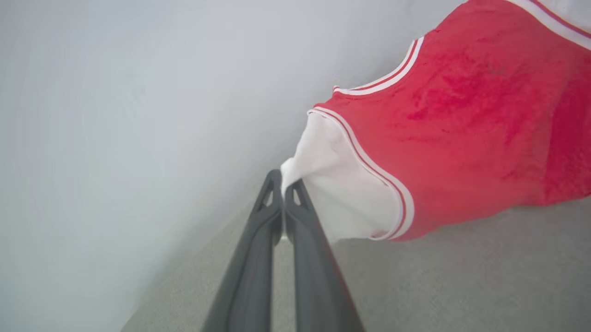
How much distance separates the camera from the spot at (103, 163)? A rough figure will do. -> 16 inches
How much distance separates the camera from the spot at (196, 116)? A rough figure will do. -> 18 inches
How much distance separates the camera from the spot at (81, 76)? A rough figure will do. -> 13 inches
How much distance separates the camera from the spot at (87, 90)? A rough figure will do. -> 14 inches
